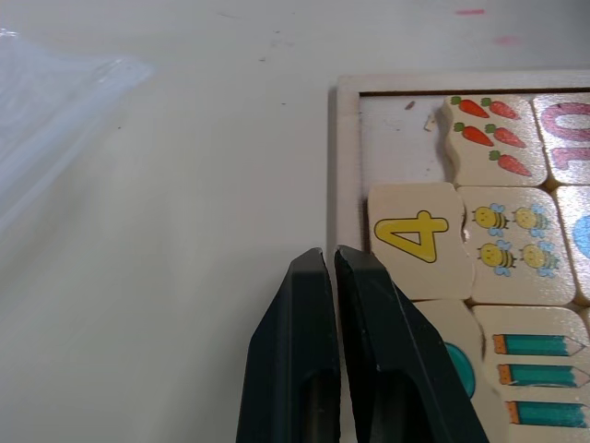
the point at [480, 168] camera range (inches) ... 4.5
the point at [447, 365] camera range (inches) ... 2.4
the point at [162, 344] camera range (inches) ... 4.2
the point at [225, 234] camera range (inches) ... 4.7
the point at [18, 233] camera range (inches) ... 4.9
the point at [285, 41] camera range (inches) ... 6.0
